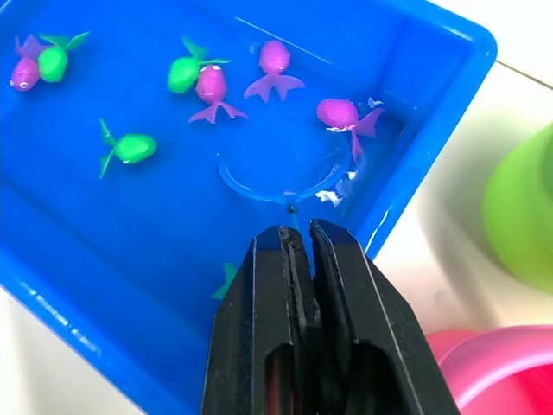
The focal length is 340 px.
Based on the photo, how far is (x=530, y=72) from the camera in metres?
0.213

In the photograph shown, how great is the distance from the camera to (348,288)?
0.063 meters

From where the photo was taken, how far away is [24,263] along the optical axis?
0.122m

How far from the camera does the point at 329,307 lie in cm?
6.5

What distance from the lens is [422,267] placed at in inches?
7.59

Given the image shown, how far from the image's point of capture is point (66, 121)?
20.8 cm

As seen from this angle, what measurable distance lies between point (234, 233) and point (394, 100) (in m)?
0.116

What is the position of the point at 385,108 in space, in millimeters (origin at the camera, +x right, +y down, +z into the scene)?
(63, -54, 194)

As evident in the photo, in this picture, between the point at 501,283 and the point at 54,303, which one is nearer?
the point at 54,303

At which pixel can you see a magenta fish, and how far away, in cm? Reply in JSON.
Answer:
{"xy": [342, 114], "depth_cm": 18.9}

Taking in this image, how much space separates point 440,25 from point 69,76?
21.4 cm

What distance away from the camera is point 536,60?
21.5cm

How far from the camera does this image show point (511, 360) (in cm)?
9.8

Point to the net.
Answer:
(282, 161)

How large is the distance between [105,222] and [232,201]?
0.072 metres

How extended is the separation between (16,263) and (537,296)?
244mm

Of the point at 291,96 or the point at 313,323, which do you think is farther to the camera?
the point at 291,96

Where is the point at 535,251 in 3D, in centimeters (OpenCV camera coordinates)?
(12.0, 2.2, 15.5)

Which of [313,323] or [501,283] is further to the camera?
[501,283]
